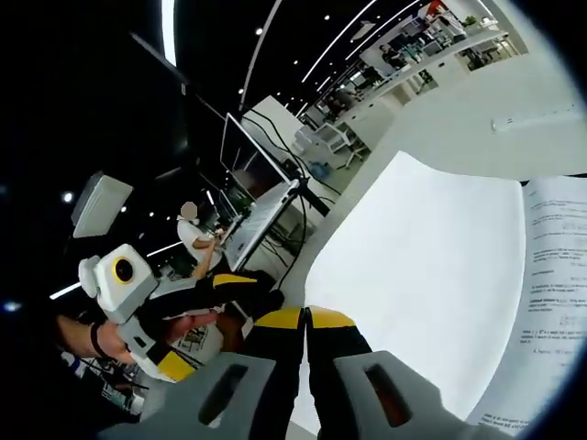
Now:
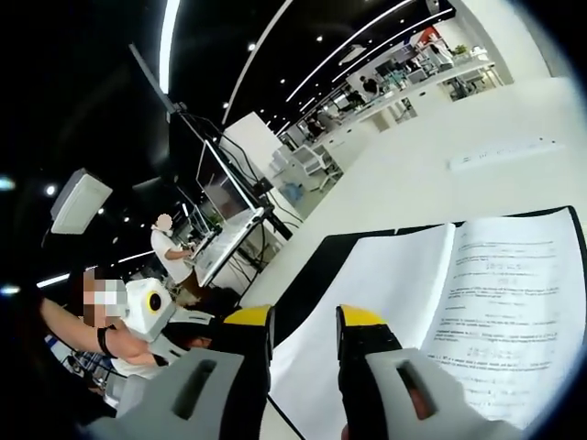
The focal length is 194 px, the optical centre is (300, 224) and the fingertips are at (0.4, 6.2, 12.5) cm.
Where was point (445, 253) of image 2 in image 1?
[519, 213]
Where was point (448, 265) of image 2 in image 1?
[525, 226]
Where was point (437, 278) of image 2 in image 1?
[518, 240]
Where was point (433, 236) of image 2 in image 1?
[501, 195]
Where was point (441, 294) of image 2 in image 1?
[525, 258]
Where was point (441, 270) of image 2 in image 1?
[520, 231]
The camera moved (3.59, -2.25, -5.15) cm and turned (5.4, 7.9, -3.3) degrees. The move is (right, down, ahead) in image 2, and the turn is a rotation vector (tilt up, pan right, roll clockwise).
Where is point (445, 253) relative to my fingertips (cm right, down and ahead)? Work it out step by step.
Same point in image 1: (519, 213)
Lens distortion: too large to triangulate
Depth ~ 17.6 cm
Right of the camera ~ 16.6 cm
Down from the camera ~ 3.4 cm
Offset = (right, down, depth) - fingertips = (16.6, 3.4, 17.6) - (0.4, 6.2, 12.5) = (16.2, -2.8, 5.1) cm
Between the fingers? no
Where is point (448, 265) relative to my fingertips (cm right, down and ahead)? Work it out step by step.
Same point in image 1: (525, 226)
Lens distortion: too large to triangulate
Depth ~ 16.2 cm
Right of the camera ~ 16.1 cm
Down from the camera ~ 4.5 cm
Offset = (right, down, depth) - fingertips = (16.1, 4.5, 16.2) - (0.4, 6.2, 12.5) = (15.7, -1.7, 3.7) cm
Between the fingers? no
